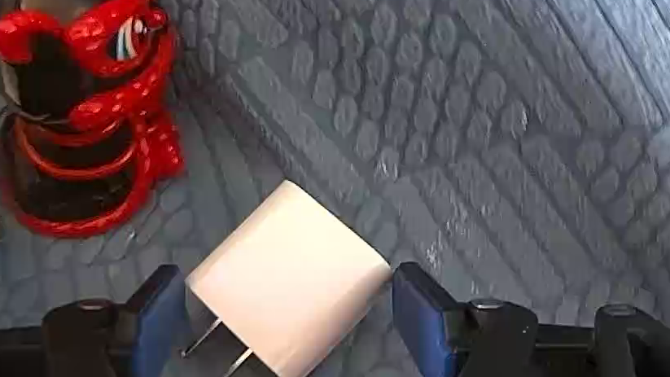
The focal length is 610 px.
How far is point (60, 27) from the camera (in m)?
0.158
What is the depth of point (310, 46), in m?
0.178
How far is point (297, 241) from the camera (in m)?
0.141
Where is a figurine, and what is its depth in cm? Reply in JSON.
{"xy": [82, 42], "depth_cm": 16.0}
